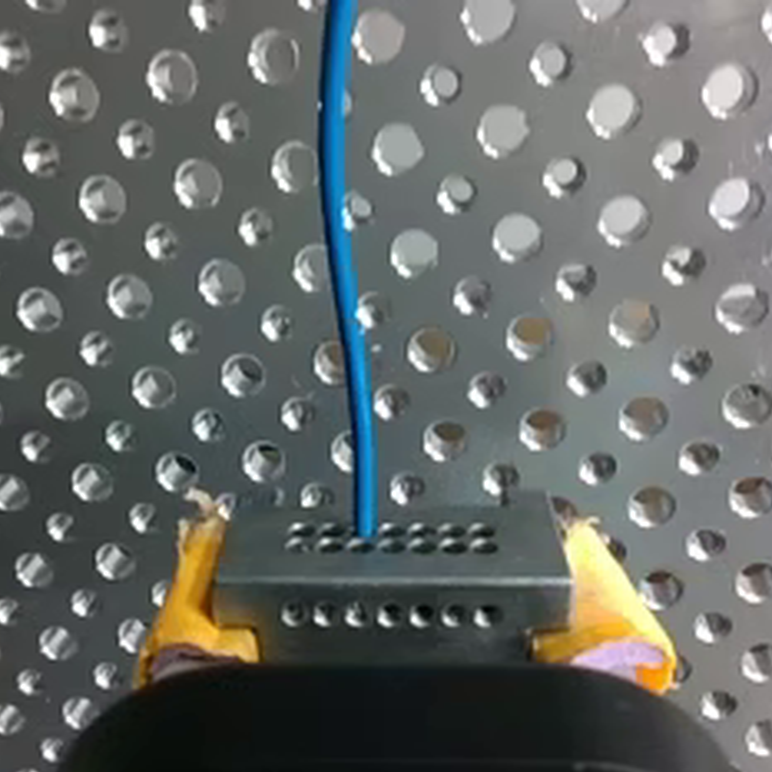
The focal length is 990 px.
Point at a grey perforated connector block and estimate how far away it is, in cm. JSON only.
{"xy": [435, 591], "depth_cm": 11.4}
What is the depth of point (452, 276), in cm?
19.6
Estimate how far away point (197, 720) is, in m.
0.079
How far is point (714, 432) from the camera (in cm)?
20.1
